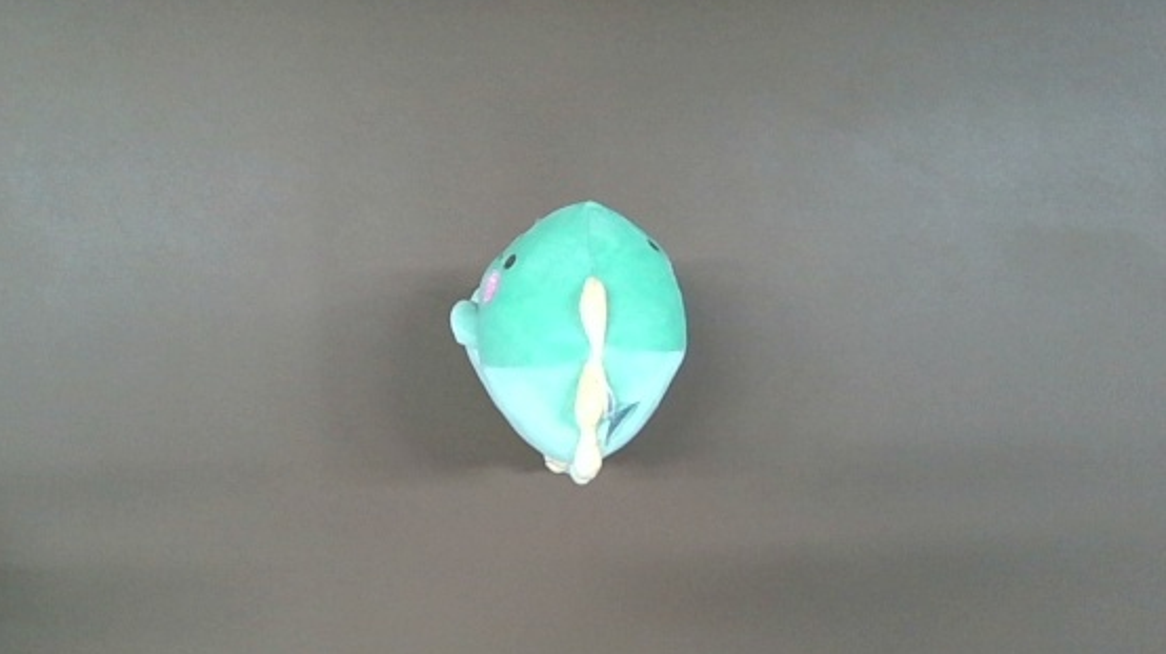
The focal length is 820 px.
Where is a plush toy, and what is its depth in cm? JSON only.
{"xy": [569, 327], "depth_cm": 36.5}
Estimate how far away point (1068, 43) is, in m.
0.513
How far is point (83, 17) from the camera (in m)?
0.520
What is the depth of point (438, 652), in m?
0.573
